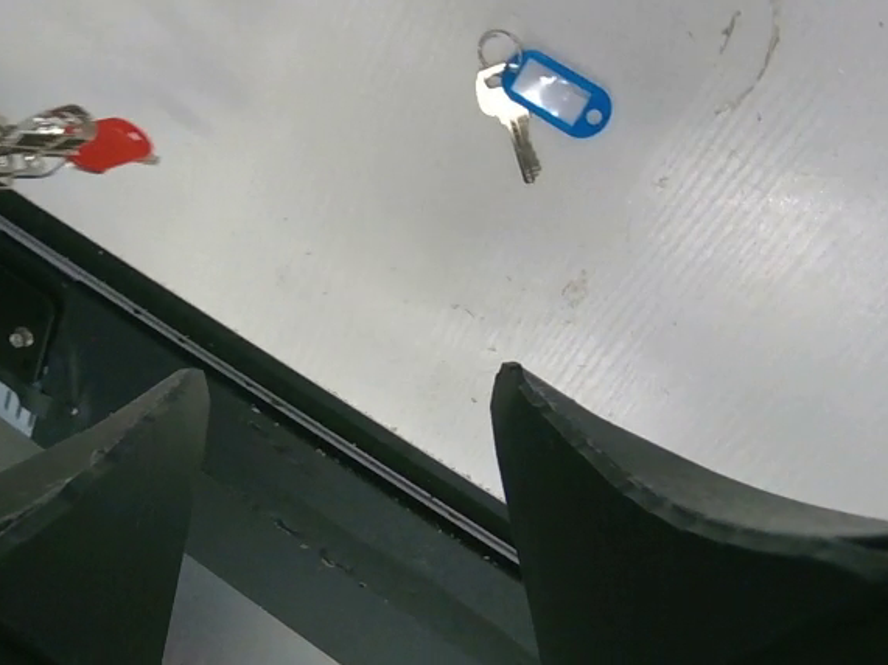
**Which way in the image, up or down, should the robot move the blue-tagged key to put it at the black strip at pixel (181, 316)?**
down

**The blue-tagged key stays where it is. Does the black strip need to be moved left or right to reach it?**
right

